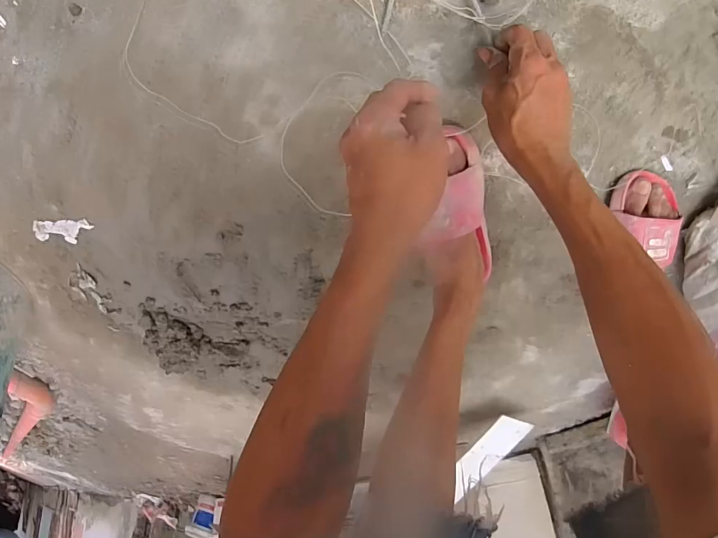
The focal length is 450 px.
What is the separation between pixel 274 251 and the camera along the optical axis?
2.022 feet

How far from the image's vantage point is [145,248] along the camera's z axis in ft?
2.068

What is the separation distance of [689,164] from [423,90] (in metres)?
0.359

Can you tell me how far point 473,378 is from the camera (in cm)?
81.4

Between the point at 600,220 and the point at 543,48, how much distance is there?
154 millimetres

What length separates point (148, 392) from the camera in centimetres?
114.2

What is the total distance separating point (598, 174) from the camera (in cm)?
45.4

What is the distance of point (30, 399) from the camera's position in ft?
3.775

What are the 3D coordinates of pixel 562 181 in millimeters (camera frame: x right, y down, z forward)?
(135, -61, 273)

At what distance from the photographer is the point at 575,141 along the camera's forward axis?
433mm

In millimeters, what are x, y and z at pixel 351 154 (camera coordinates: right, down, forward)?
(-5, -75, 287)

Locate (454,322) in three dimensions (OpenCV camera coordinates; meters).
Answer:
(0.101, 0.056, 0.464)

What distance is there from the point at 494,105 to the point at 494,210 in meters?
0.221

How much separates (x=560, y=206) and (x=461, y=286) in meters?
0.214

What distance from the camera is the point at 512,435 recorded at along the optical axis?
3.009 ft

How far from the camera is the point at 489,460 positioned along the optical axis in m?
0.965
